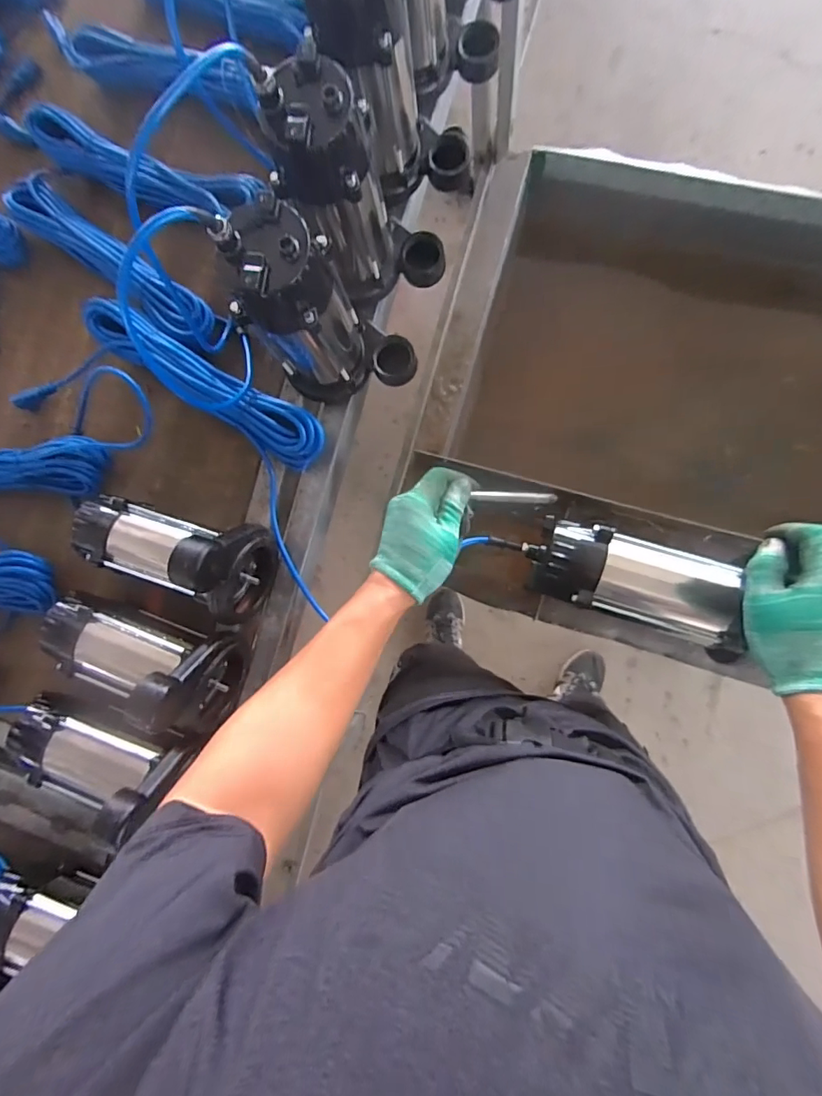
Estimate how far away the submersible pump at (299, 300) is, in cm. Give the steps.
Edge pixels: (239, 207), (393, 387)
True span: about 25.7 cm
Span in pixels = sqrt((393 - 239)^2 + (387 - 207)^2) = 237 px
Focal length: about 480 px
Distance = focal length * true span / span in pixels = 480 * 25.7 / 237 = 52.1 cm
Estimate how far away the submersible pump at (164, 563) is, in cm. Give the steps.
Edge pixels: (71, 542), (274, 581)
True span: about 24.7 cm
Span in pixels = sqrt((274 - 71)^2 + (581 - 542)^2) = 207 px
Distance = focal length * true span / span in pixels = 480 * 24.7 / 207 = 57.3 cm
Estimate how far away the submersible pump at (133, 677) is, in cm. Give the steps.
Edge pixels: (41, 643), (243, 684)
True span: about 24.7 cm
Span in pixels = sqrt((243 - 41)^2 + (684 - 643)^2) = 206 px
Distance = focal length * true span / span in pixels = 480 * 24.7 / 206 = 57.6 cm
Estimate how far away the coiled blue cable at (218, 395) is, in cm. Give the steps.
Edge pixels: (84, 315), (321, 453)
True span: about 34.7 cm
Span in pixels = sqrt((321 - 84)^2 + (453 - 315)^2) = 274 px
Distance = focal length * true span / span in pixels = 480 * 34.7 / 274 = 60.8 cm
